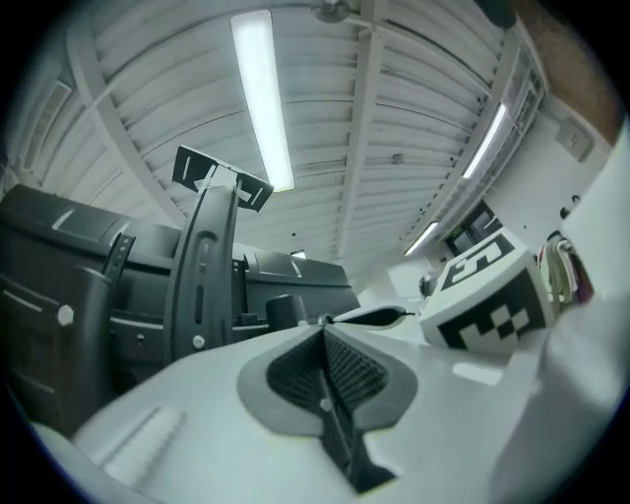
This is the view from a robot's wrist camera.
From where this photo was taken, how far away is the surface at (224, 220)? A rough figure will do. Don't use digits.
Answer: twenty-one centimetres
What's the camera depth reading for the surface at (403, 247)? A rough figure will do. Don't use digits.
Answer: three hundred fifty-four centimetres
Would you say the surface at (308, 229) is behind the surface at (224, 160), depth-wise, from the camera's view? (yes/no)
Answer: yes
How far away does the surface at (422, 172) sit from the point where this was shot? A rough figure will do. Don't use digits.
Answer: one hundred seventy-three centimetres
depth from camera for the surface at (324, 246)
A rough figure will do. Don't use digits.
Answer: two hundred seventy-one centimetres
Can you tell how far the surface at (252, 214) is from the camera? A rough figure will do. Don't use digits.
Answer: one hundred seventy centimetres
